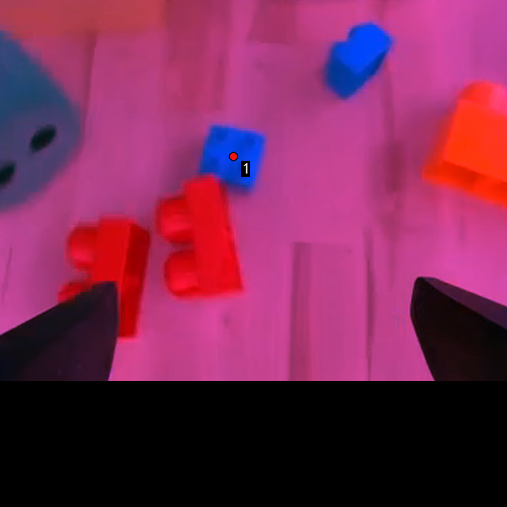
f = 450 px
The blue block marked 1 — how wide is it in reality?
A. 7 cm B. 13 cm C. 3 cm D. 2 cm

C

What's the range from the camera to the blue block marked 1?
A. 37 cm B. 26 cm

B

